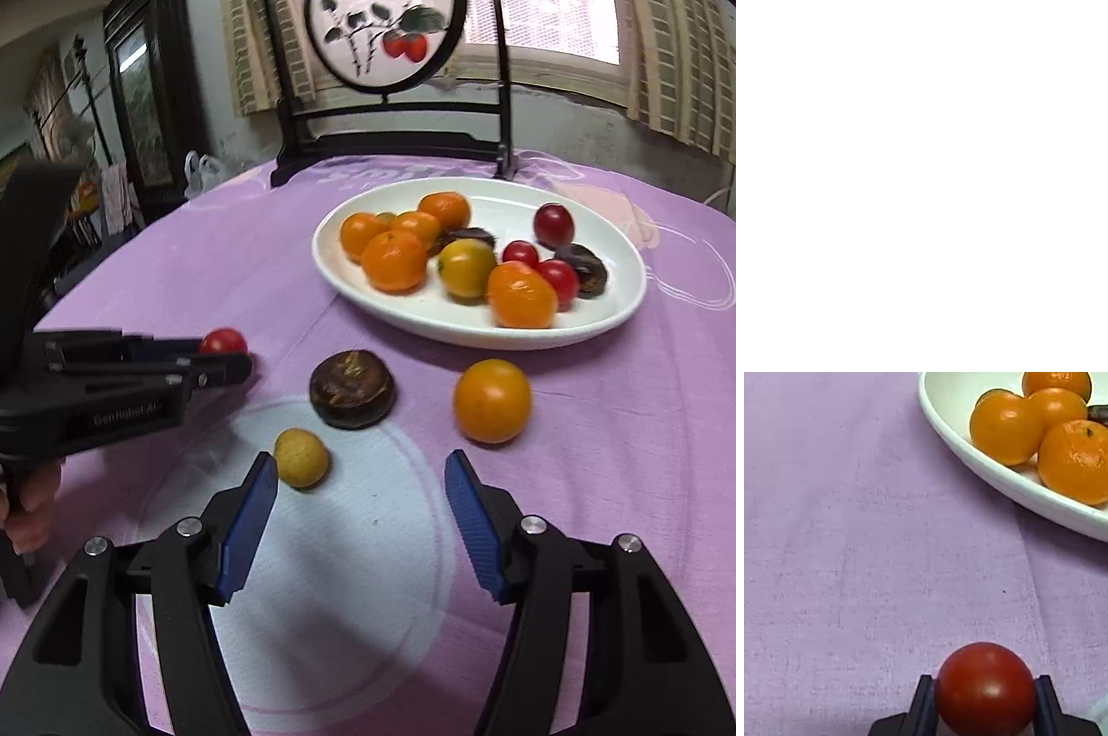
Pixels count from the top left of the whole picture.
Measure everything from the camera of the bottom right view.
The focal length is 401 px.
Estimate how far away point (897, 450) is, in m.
0.210
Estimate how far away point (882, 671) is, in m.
0.136
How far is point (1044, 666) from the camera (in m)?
0.145
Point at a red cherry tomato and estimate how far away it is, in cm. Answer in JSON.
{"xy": [985, 692], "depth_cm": 10.5}
